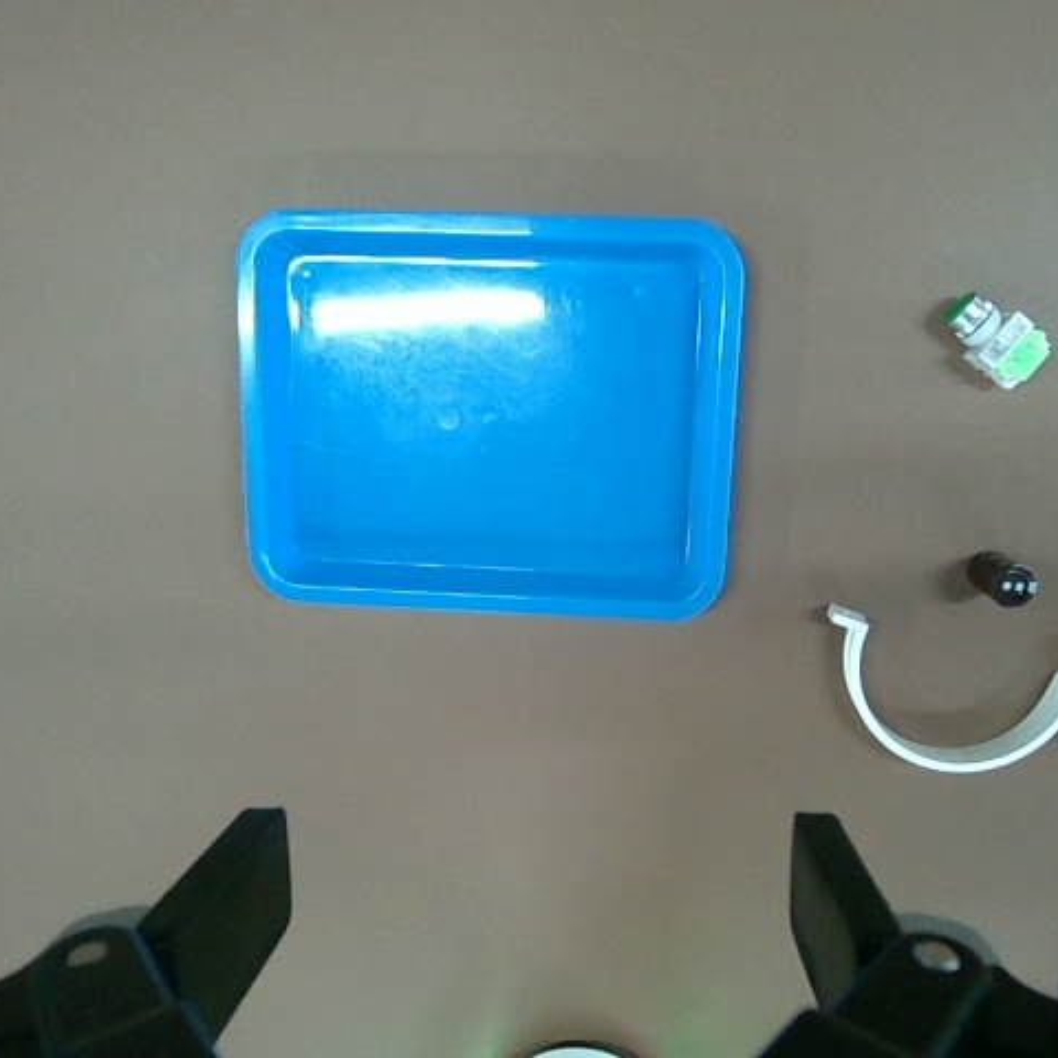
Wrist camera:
<question>Along the horizontal axis of the image, is the blue tray at <490, 402> left or right of the capacitor at <995, 574>?</question>
<answer>left</answer>
<question>Down or up in the picture: which way must the blue tray at <490, 402> go to end up at the capacitor at <995, 574>?</question>
<answer>down</answer>
<question>In the robot's view, is the blue tray at <490, 402> wider than 500 mm? Reply YES or NO.</question>
<answer>NO.</answer>
